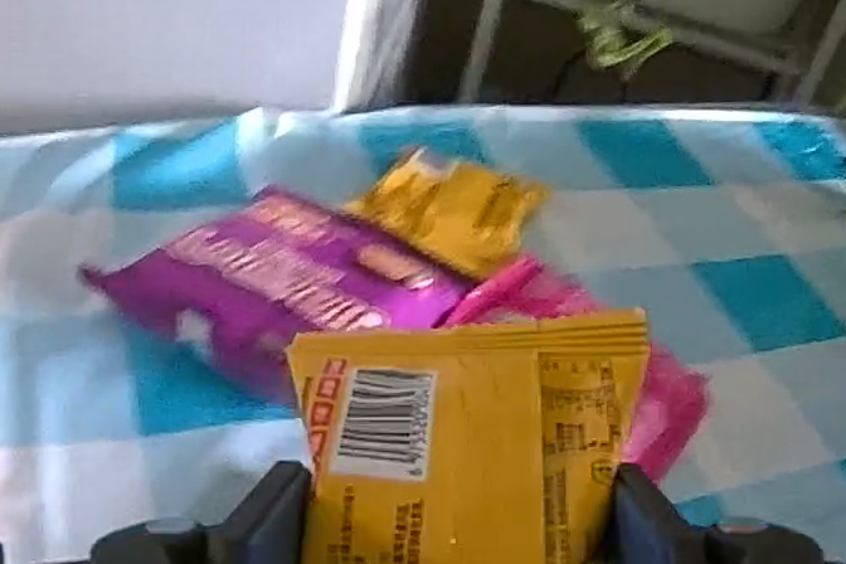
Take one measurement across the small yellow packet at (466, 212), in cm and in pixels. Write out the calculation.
Actual span ≈ 5.9 cm
Edge pixels: (386, 174), (521, 238)
Span in the image = √((521 - 386)² + (238 - 174)²) = 149 px
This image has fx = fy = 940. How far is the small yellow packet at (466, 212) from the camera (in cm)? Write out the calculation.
Distance = focal length × actual span / span in the image = 940 × 5.9 / 149 = 37.2 cm
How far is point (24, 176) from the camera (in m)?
0.341
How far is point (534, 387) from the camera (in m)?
0.147
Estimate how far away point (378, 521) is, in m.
0.132
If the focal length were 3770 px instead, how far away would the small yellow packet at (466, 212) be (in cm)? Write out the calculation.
Distance = focal length × actual span / span in the image = 3770 × 5.9 / 149 = 149.3 cm
